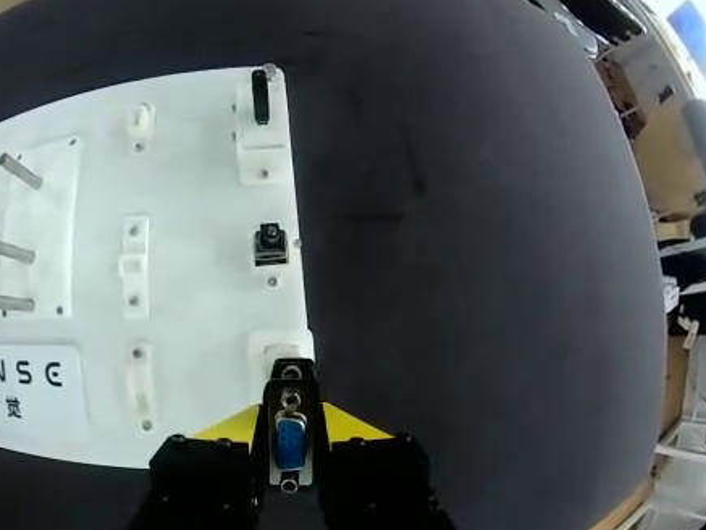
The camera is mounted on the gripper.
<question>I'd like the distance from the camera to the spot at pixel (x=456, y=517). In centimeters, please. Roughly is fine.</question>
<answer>It's about 19 centimeters away.</answer>
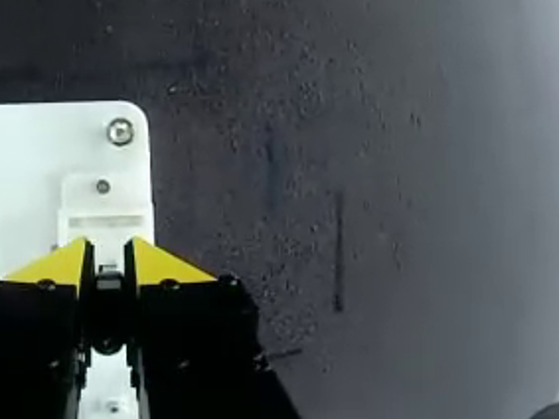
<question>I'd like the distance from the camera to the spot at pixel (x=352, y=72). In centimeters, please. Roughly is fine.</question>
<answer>It's about 18 centimeters away.</answer>
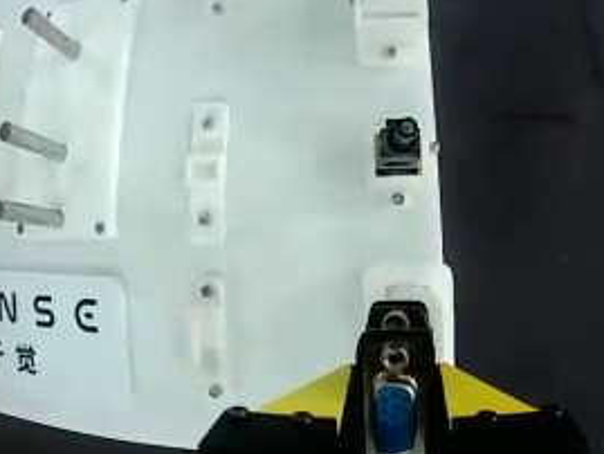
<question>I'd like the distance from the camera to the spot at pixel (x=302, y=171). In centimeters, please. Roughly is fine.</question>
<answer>It's about 19 centimeters away.</answer>
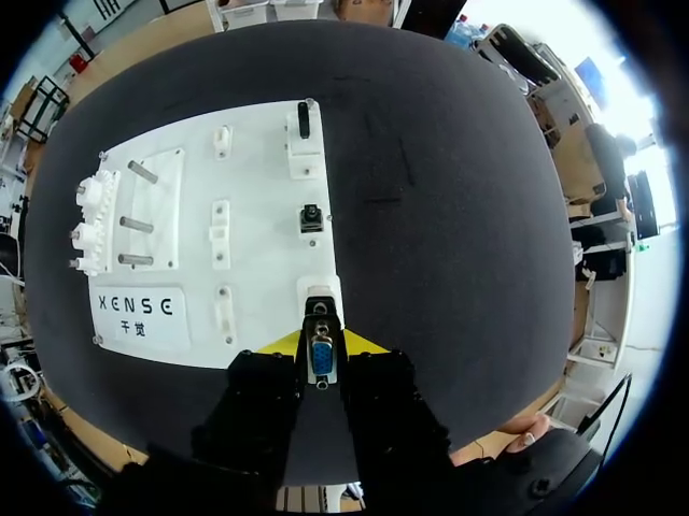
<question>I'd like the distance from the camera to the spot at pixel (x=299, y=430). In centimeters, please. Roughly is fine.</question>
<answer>It's about 17 centimeters away.</answer>
